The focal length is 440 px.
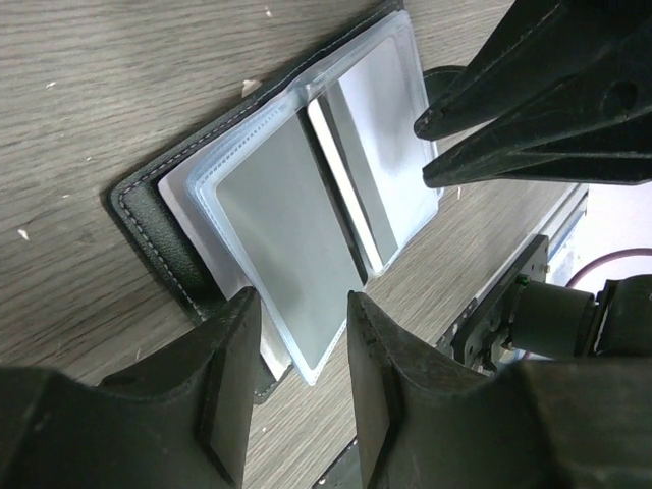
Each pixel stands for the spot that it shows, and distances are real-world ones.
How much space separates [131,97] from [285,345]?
103 millimetres

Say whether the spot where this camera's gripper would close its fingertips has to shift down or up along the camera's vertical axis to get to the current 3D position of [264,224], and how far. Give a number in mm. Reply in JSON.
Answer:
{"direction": "up", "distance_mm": 26}

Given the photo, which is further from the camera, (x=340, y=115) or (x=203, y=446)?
(x=340, y=115)

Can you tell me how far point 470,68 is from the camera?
155 millimetres

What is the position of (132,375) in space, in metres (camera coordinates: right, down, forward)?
(-0.034, 0.023, 0.076)

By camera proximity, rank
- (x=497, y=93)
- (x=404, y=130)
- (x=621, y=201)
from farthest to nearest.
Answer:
(x=621, y=201) → (x=404, y=130) → (x=497, y=93)

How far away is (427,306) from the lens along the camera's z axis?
288 millimetres

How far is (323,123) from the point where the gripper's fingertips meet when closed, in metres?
0.063

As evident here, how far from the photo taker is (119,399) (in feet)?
0.136

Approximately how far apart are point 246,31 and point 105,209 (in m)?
0.074

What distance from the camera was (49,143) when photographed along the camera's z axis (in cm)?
10.5

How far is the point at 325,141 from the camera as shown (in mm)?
160

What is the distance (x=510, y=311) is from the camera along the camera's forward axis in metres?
0.375

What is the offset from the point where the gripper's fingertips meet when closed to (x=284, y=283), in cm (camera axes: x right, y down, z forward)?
(-0.7, -0.4, 1.3)

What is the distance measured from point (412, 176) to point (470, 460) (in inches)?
6.63

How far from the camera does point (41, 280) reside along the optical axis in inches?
4.30

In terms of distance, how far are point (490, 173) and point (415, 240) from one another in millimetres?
95

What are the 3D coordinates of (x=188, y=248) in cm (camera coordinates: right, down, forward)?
(-4.3, 0.1, 13.5)

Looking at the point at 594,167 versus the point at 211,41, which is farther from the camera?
the point at 594,167

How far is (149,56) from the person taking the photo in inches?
4.75

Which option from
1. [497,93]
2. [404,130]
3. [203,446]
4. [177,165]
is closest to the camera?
[203,446]

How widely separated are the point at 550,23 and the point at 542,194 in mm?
354

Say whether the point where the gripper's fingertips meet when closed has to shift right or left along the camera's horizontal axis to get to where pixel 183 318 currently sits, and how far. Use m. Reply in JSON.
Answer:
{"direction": "left", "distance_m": 0.039}

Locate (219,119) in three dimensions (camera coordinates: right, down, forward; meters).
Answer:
(-0.034, -0.040, 0.139)

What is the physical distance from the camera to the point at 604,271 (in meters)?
0.647

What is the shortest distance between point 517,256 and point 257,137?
0.346 meters
